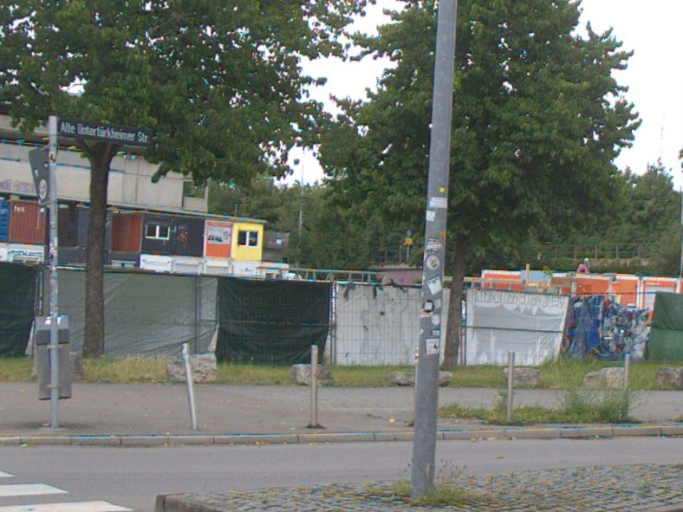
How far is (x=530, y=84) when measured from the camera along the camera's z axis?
26.9 metres

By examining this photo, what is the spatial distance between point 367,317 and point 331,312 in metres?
0.93

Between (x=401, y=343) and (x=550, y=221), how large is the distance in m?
5.69

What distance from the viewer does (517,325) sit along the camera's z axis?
34.2 metres

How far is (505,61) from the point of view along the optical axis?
27.4 metres

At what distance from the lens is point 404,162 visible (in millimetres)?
28078

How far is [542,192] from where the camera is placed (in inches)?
1075

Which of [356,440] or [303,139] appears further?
[303,139]

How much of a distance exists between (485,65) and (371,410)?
10.2 meters

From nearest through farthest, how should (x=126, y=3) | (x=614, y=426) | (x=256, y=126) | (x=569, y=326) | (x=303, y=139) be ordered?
(x=614, y=426)
(x=126, y=3)
(x=256, y=126)
(x=303, y=139)
(x=569, y=326)

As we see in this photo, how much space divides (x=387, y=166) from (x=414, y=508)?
731 inches

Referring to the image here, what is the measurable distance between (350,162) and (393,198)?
292cm

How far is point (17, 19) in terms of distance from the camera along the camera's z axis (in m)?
22.0

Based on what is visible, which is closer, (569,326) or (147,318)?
(147,318)

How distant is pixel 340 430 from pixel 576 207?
1319 cm

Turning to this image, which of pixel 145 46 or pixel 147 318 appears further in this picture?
pixel 147 318

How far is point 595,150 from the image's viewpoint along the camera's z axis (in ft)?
92.6

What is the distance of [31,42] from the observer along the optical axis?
2261cm

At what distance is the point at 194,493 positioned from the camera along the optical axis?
11.4 meters

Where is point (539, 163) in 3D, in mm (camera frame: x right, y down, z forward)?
(3841, -1707, 26952)

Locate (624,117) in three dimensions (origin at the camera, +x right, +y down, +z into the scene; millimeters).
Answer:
(5646, -2643, 27757)

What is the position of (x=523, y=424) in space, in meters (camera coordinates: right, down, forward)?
(2.35, 2.07, 17.88)

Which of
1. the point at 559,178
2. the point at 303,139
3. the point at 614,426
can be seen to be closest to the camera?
the point at 614,426
